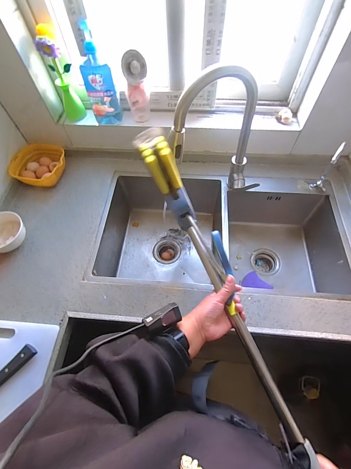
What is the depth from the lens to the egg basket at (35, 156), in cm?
83.2
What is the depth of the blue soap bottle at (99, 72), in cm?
70.4
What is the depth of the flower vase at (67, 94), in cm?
72.9
